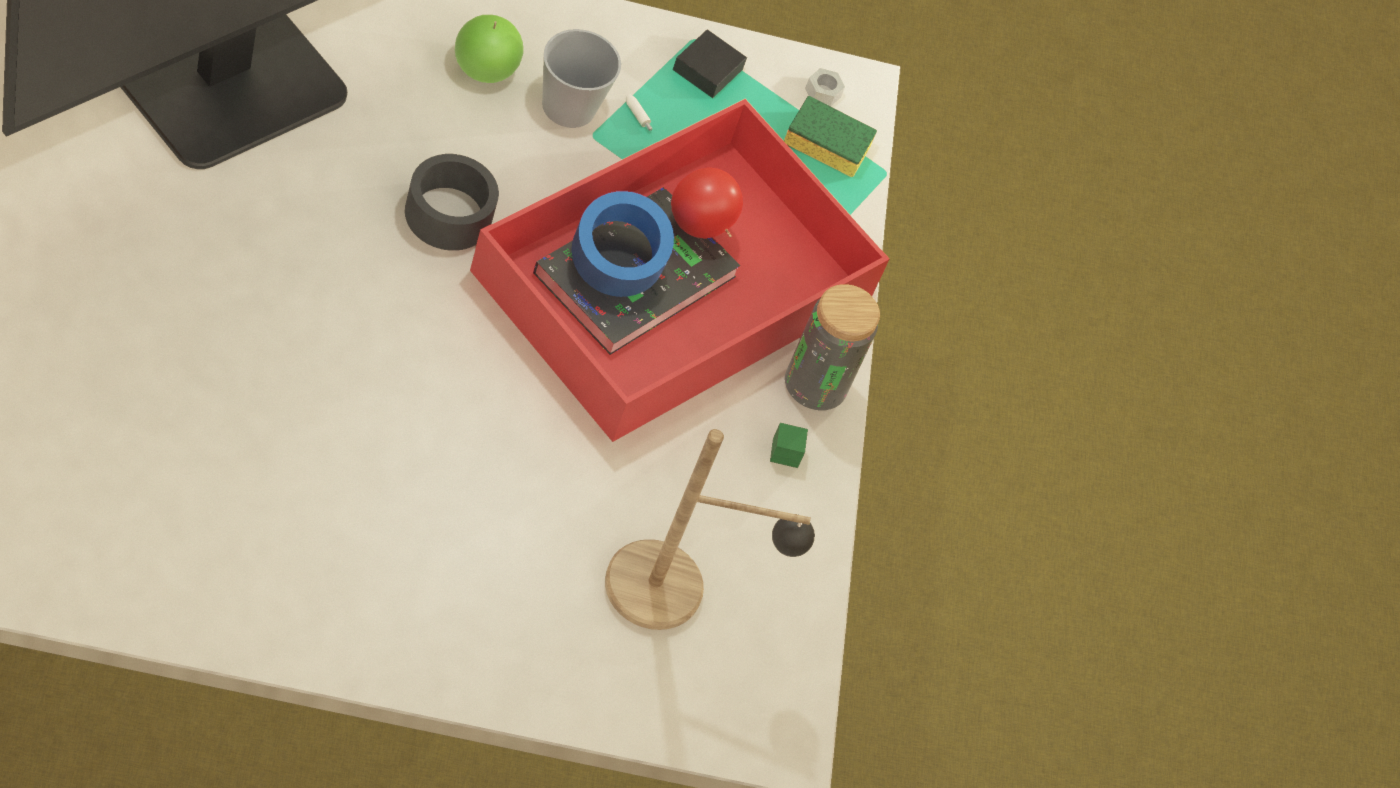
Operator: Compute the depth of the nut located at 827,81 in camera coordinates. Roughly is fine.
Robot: 11 ft
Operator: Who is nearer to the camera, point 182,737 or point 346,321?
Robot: point 346,321
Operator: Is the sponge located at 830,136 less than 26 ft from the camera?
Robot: yes
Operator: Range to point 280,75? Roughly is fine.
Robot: 11 ft
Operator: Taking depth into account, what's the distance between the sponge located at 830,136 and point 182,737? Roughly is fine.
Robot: 4 ft
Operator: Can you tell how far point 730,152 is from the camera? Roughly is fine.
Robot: 11 ft
